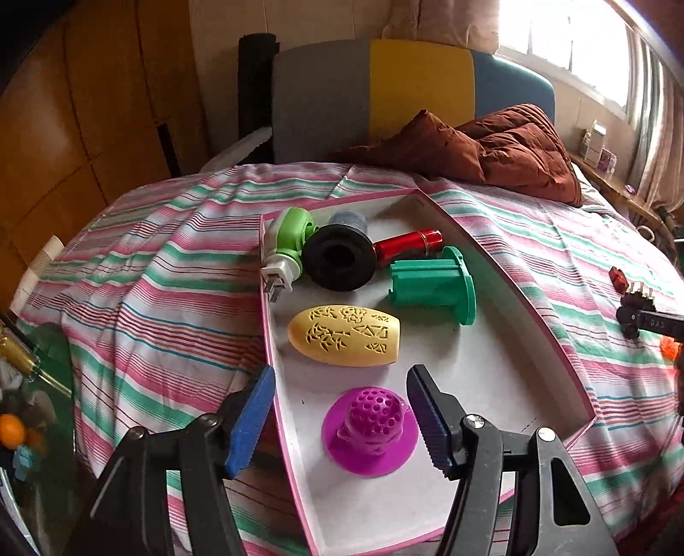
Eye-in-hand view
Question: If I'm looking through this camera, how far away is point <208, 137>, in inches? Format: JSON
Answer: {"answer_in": 42.5}

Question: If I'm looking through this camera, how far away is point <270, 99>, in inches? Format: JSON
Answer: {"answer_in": 31.7}

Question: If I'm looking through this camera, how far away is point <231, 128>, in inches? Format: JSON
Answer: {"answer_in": 42.3}

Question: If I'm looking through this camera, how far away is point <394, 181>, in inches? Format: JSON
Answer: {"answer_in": 14.4}

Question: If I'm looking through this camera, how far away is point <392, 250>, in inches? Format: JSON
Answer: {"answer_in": 8.6}

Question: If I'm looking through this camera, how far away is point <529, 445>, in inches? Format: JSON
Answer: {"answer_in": 2.4}

